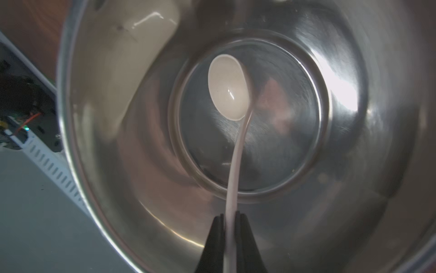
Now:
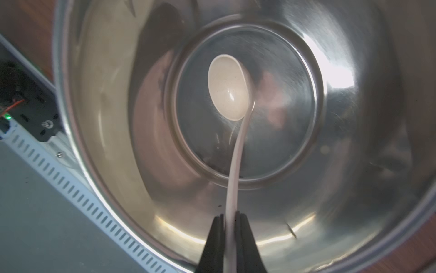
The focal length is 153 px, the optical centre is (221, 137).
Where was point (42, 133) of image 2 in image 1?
[56, 144]
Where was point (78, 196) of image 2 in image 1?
hidden
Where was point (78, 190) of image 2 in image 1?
hidden
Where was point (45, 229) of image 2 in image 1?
[58, 234]
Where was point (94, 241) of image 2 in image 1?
[102, 247]
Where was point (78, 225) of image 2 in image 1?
[88, 231]
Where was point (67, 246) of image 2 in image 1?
[77, 251]
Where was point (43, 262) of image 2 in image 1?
[56, 265]
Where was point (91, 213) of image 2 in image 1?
hidden
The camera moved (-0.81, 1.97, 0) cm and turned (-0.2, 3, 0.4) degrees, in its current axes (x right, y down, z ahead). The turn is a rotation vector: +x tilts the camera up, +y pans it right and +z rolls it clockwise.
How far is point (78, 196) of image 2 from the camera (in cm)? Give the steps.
Same point in image 1: hidden, so can't triangulate
Estimated depth ≈ 28.8 cm
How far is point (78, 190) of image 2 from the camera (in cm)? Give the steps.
Same point in image 1: hidden, so can't triangulate
Estimated depth ≈ 28.7 cm
